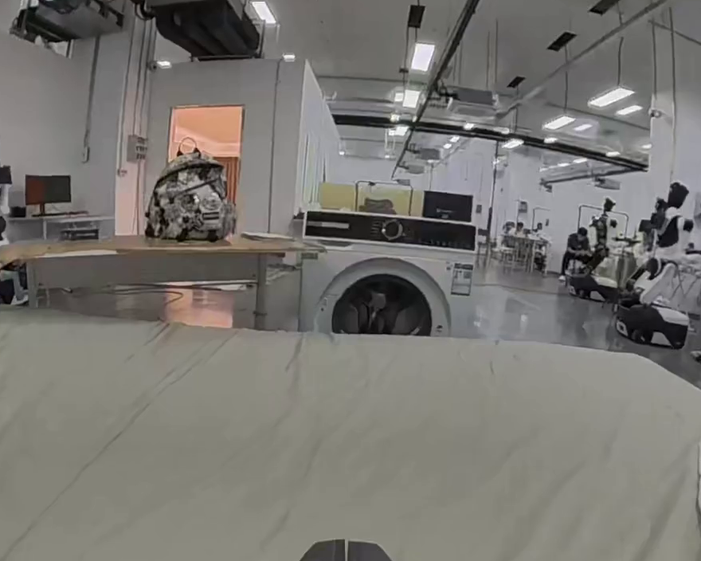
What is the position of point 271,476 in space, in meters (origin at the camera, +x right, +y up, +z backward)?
(-0.083, -0.201, -0.432)

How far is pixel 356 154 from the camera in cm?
833.8

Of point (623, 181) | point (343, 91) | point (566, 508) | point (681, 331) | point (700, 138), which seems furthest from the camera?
point (343, 91)

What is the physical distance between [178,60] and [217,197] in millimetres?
6264

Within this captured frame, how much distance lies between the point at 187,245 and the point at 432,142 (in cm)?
749.9

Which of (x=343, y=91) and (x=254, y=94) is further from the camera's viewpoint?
(x=343, y=91)

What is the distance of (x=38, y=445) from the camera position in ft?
1.385

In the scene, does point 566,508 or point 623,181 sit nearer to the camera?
point 566,508

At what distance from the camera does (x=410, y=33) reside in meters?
8.104

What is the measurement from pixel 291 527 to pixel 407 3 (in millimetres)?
9069

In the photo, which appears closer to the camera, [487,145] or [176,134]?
[176,134]

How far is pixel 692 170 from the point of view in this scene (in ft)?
17.189

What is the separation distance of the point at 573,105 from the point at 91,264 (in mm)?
8878

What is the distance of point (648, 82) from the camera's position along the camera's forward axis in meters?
5.981

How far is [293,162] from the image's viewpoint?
6.406 m

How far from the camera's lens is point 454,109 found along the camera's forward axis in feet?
26.367

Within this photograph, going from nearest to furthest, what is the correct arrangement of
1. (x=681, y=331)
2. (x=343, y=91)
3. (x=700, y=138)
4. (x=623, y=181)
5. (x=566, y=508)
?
(x=566, y=508), (x=681, y=331), (x=700, y=138), (x=623, y=181), (x=343, y=91)

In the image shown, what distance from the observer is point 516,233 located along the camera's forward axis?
24.509 ft

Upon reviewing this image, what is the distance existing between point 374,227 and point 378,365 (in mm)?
775

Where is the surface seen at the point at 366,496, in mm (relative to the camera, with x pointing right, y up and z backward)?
(17, -210, -409)

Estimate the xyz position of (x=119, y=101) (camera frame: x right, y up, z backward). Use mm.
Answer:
(-3181, 2597, -5560)

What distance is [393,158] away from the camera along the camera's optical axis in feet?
26.995

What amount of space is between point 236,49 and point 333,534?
6791 millimetres
